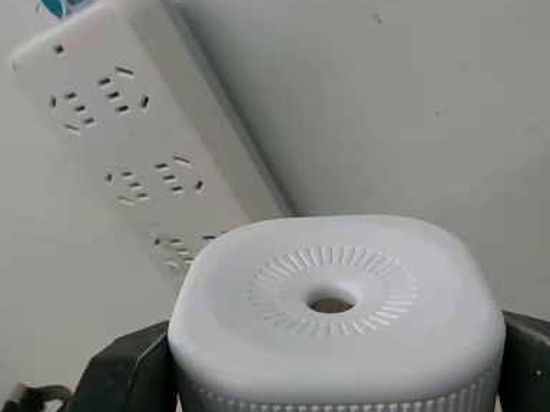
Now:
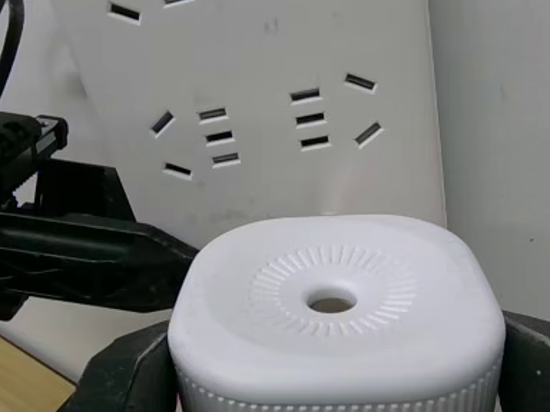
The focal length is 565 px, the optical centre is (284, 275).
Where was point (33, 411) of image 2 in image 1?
out of view
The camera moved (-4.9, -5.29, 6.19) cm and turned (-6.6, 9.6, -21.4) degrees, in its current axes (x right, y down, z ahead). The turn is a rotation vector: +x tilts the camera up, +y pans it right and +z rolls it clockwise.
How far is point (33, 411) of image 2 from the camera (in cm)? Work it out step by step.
Match in image 1: out of view, so can't triangulate
Estimated depth ≈ 44.6 cm
